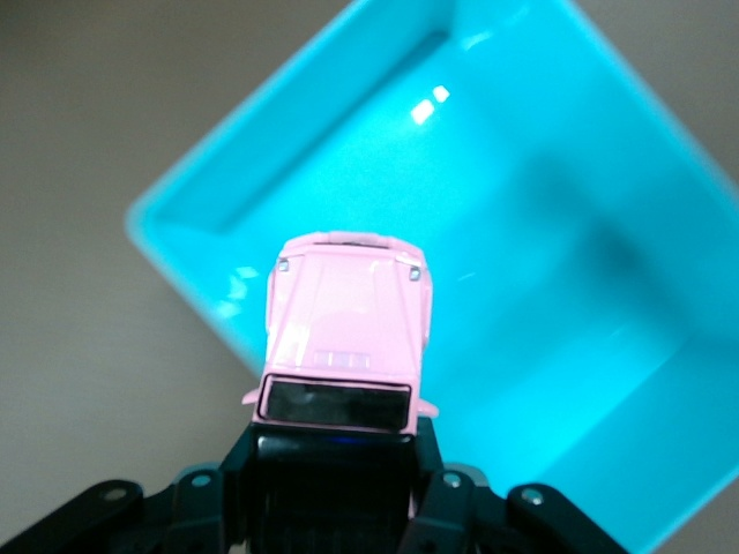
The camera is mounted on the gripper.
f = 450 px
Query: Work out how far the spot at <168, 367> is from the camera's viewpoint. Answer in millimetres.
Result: It's 333 mm away.
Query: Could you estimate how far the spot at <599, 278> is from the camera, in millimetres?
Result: Its depth is about 337 mm.
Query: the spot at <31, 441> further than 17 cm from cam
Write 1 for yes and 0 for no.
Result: 1
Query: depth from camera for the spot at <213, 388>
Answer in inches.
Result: The spot at <213, 388> sits about 13 in away.
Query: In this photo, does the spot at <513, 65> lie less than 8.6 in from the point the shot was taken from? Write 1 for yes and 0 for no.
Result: 0
